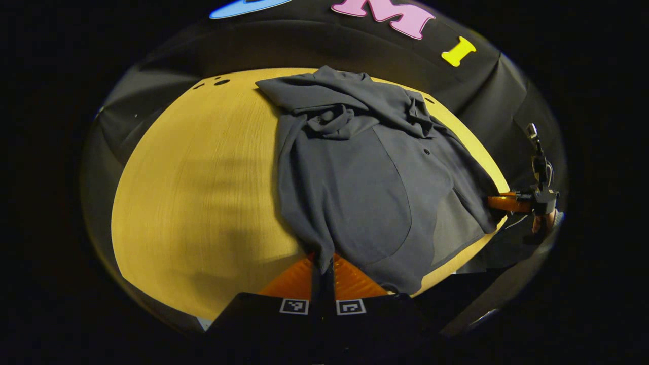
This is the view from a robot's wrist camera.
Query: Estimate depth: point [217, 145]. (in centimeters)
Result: 20.8
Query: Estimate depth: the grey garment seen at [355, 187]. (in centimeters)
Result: 19.3
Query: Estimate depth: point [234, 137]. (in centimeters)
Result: 21.7
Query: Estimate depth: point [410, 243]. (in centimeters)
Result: 16.0
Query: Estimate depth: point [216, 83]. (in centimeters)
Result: 33.9
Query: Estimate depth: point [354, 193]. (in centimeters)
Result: 18.9
